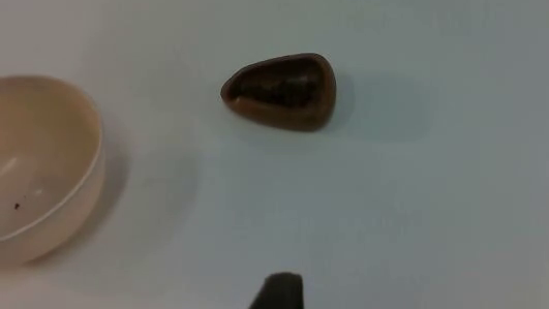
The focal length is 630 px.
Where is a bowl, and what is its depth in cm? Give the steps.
Location: (52, 132)
Endpoints: (52, 79), (52, 249)
Size in pixels = 249 - 79 = 170 px
True size ≈ 12.2 cm
Depth = focal length × true size / size in pixels = 630 × 12.2 / 170 = 45.2 cm
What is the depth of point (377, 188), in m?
0.470
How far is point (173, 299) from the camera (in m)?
0.417
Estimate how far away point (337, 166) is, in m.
0.485
